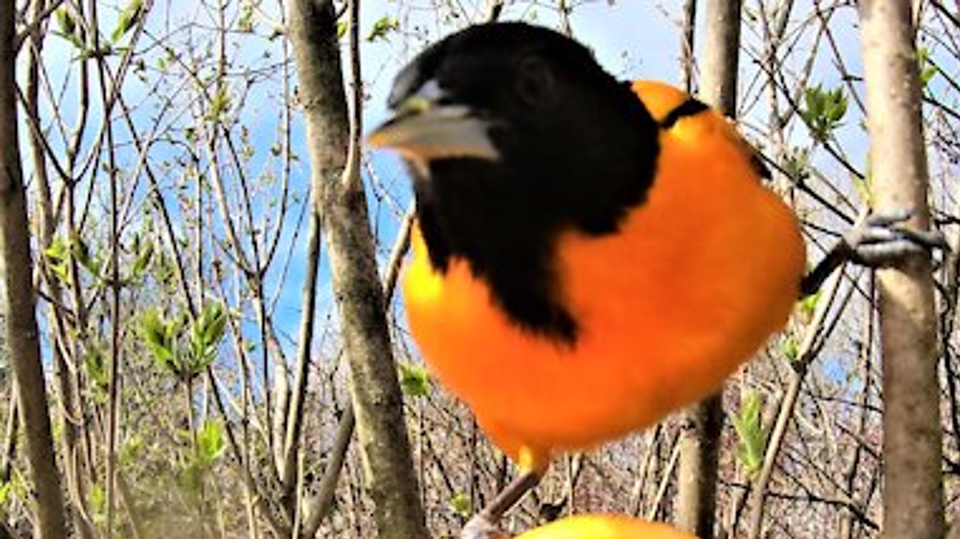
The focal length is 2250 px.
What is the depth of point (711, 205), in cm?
37.7
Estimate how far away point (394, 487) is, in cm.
51.6
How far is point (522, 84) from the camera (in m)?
0.349
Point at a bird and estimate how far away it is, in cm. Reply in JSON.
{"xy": [580, 250], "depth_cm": 36.1}
